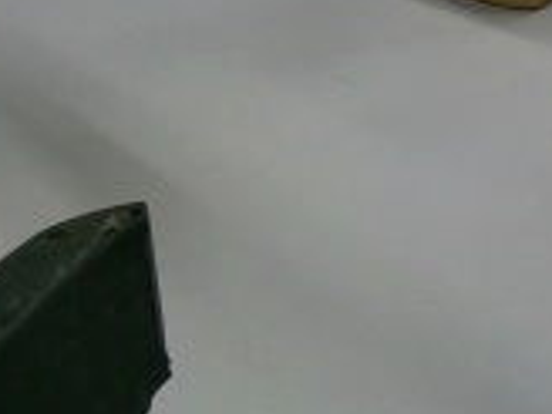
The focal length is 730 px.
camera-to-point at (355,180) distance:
24.5 centimetres
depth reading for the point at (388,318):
20.1 centimetres
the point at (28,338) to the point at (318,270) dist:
15.1 centimetres
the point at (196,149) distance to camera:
27.9 centimetres
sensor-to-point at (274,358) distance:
20.3 centimetres
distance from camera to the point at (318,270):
22.1 centimetres
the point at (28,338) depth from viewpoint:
7.4 centimetres
